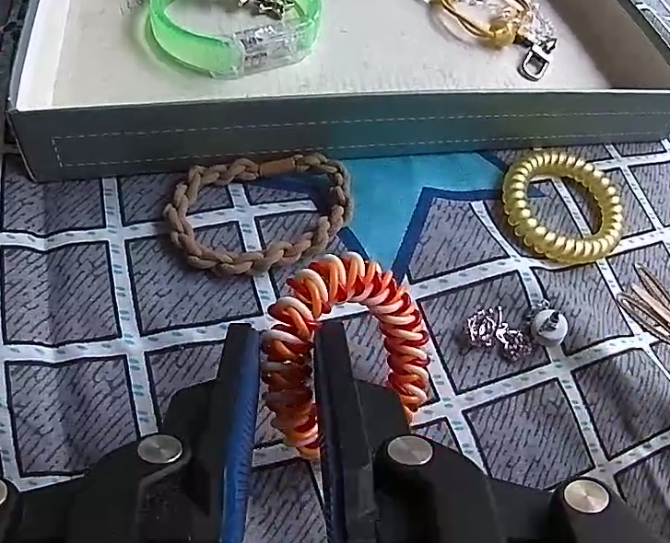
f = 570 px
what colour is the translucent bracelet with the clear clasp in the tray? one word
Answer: Green
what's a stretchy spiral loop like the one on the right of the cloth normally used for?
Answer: It's normally used for tying back hair.
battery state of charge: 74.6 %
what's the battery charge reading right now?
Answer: The battery is at 74.6 %.
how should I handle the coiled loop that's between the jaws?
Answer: Grip it lightly and lift it slowly, since the coils can squash or stretch.
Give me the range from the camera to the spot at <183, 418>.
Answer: About 9.3 cm.
